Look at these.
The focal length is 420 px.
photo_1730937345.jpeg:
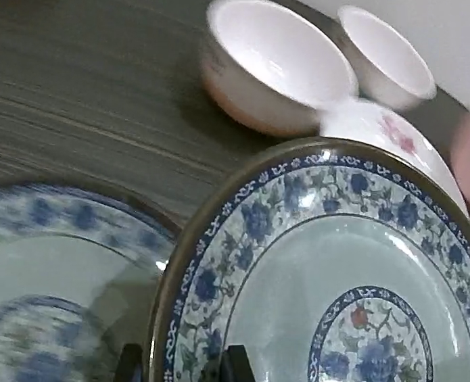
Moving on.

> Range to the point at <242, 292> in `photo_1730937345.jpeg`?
13.9 centimeters.
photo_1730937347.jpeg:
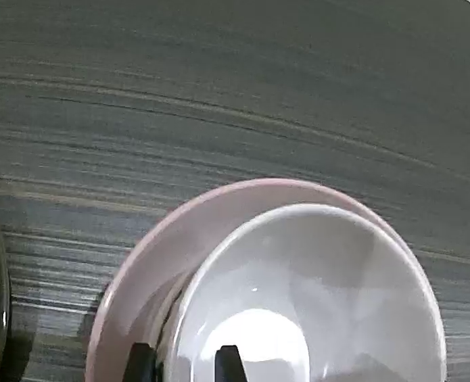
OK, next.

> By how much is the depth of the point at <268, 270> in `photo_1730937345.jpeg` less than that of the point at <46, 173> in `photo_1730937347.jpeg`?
6.7 centimeters.
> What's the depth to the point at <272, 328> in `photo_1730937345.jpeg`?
14.3 centimeters.
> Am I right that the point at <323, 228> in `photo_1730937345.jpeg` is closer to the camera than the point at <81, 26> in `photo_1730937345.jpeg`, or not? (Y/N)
Y.
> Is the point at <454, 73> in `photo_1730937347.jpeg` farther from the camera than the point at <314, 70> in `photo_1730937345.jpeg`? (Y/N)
Y.
